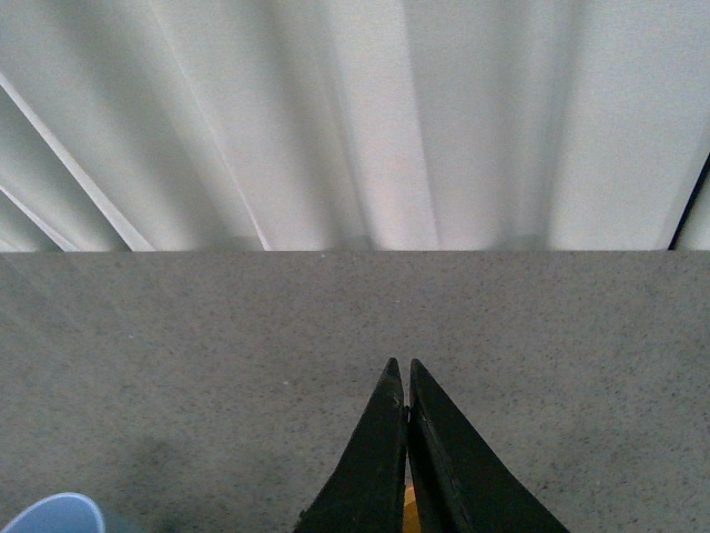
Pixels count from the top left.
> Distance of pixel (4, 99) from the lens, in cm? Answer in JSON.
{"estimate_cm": 45.7}
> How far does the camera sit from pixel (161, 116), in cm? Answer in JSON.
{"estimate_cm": 48.1}
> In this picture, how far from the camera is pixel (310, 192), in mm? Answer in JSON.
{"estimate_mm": 493}
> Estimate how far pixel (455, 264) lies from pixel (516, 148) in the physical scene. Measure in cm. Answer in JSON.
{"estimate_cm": 13.6}
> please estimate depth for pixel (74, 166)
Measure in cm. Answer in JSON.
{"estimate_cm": 49.0}
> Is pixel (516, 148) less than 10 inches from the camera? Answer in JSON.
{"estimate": false}
